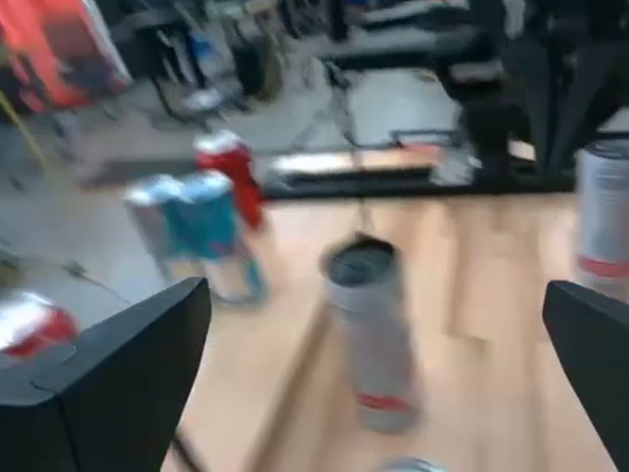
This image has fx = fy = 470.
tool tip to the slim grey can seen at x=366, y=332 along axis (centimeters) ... 18.2
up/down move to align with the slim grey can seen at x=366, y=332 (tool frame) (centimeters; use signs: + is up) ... -13.0
